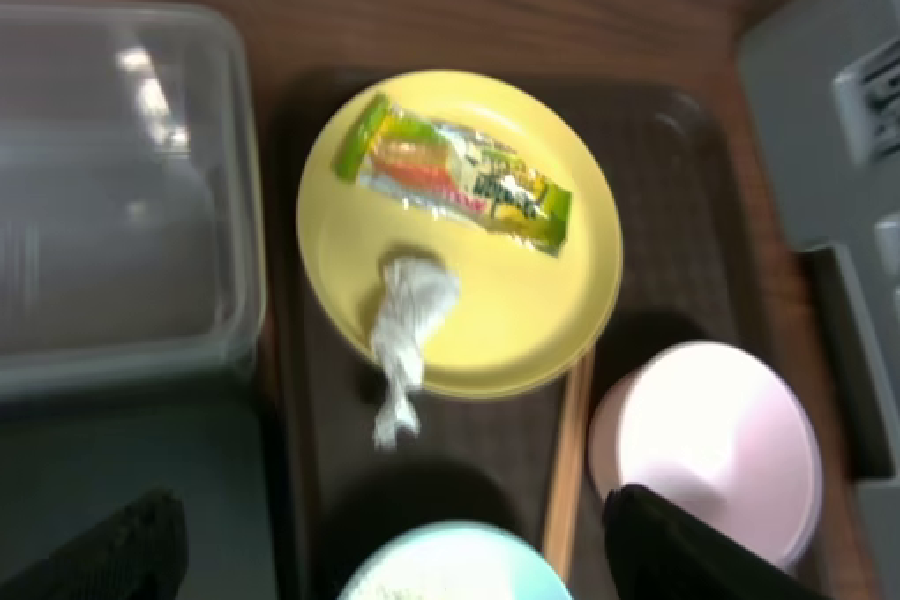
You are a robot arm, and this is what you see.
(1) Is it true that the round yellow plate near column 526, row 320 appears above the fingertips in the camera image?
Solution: Yes
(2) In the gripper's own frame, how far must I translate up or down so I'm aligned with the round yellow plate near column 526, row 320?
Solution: Down by 75mm
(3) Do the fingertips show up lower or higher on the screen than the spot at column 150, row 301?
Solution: Lower
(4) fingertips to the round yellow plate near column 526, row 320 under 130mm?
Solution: No
